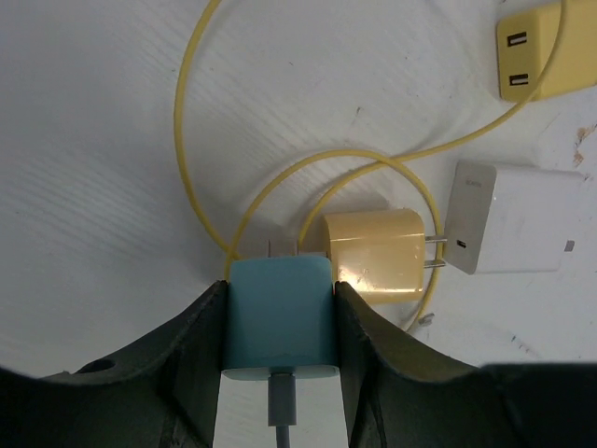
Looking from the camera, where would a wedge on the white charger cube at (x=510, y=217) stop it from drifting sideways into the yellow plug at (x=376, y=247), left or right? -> Left
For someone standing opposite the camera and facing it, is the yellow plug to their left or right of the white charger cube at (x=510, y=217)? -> Right
